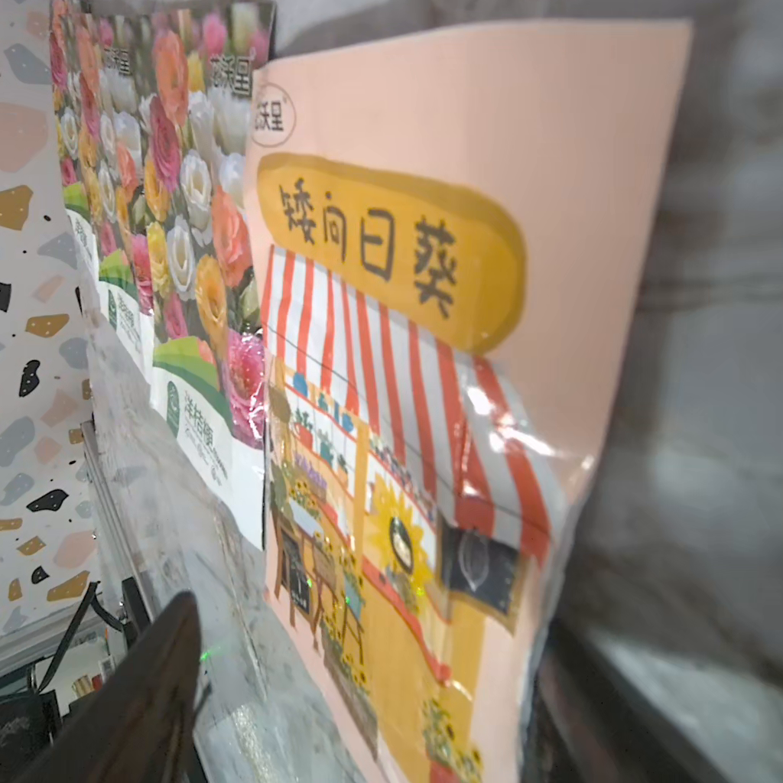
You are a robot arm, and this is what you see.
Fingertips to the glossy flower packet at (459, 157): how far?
3.1 inches
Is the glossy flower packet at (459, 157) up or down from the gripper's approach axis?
up
